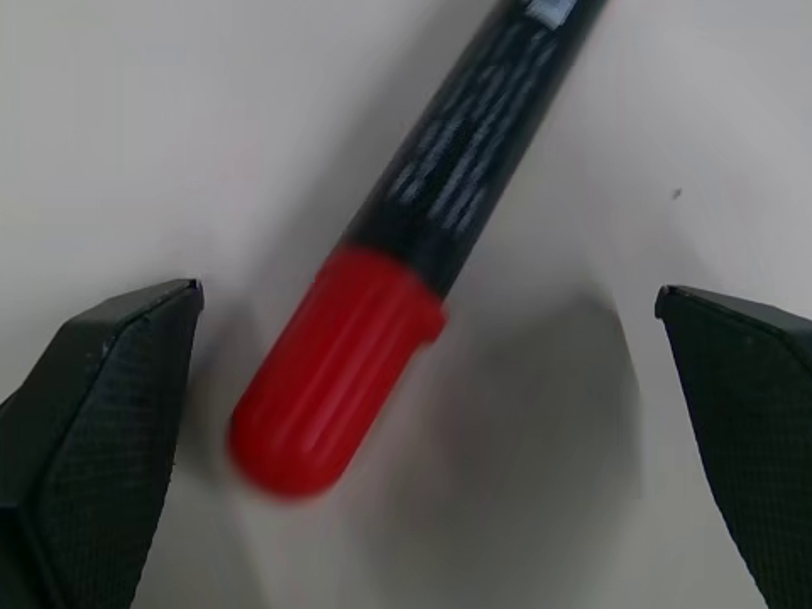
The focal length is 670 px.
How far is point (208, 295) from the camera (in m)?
0.103
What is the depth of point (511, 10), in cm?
11.2
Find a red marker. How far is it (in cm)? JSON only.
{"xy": [371, 310], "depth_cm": 9.0}
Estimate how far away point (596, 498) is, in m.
0.096
